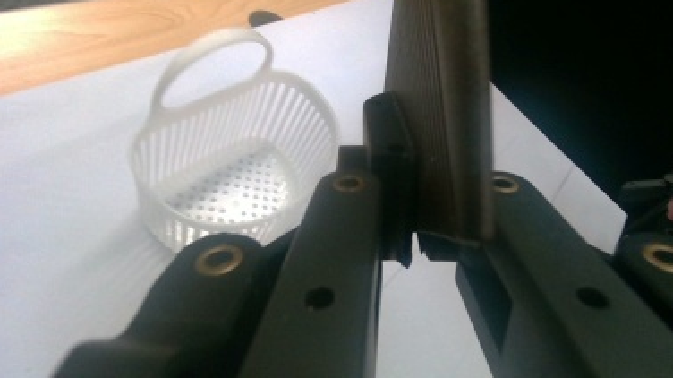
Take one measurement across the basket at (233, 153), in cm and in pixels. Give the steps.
True size: about 14.7 cm
Edges: (149, 227), (298, 78)
Size in the image = sqrt((298 - 149)^2 + (227 - 78)^2) = 211 px
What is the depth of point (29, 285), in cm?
23.6
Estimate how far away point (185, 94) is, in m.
0.35
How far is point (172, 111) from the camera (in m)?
0.23
